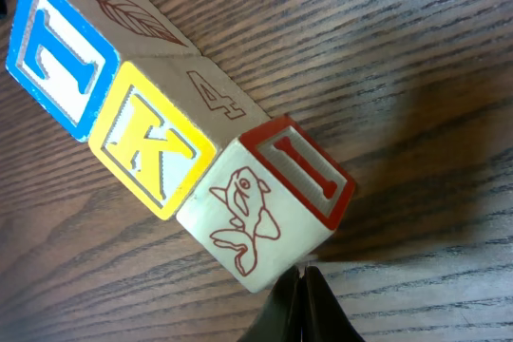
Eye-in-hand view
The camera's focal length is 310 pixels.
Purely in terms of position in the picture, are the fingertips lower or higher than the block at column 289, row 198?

lower

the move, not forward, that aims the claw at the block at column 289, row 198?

left 2 mm, then up 39 mm

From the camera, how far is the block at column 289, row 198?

around 65 mm

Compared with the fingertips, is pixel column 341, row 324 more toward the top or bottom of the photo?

bottom

